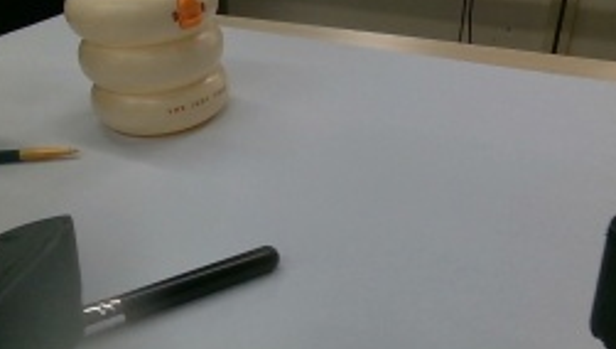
### What is the distance between the camera and the point at (67, 278)? Reply in plain English.
The depth is 80 millimeters.

### What's the distance to the point at (381, 87) from the camera position? Reply in plain English.
It's roughly 428 millimeters from the lens.

### From the camera, how far is the point at (381, 239)? Reply in plain English.
Estimated at 267 millimeters.

### please estimate depth for the point at (543, 303)
Reply in plain English.
It's 226 millimeters away.

### What's the depth to the point at (15, 15)? Reply in plain English.
It's about 1025 millimeters away.

### I'd like the distance from the camera to the point at (386, 286). Reply in plain English.
Roughly 239 millimeters from the viewpoint.

### Work out how far the point at (349, 188) is from the camera's viewpoint. Reply in plain English.
About 309 millimeters from the camera.

